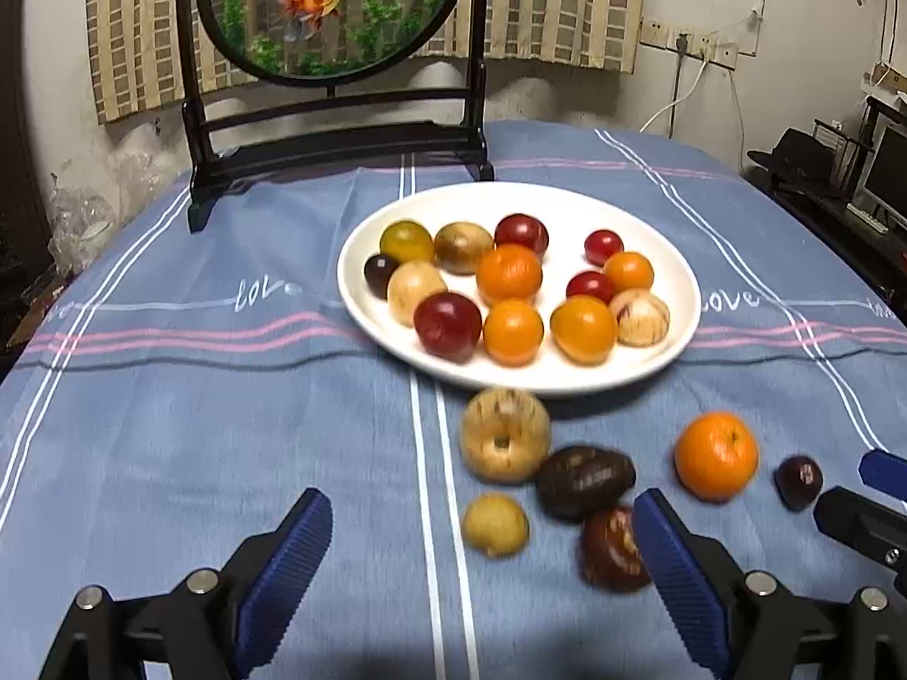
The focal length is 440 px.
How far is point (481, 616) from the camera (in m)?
0.164
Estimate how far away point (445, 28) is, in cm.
82.9
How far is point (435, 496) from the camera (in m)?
0.207
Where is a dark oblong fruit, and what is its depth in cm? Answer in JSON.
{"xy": [577, 480], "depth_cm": 17.9}
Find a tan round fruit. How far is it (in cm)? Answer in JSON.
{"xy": [506, 427], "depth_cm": 19.6}
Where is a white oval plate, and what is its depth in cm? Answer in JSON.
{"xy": [570, 214], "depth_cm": 37.7}
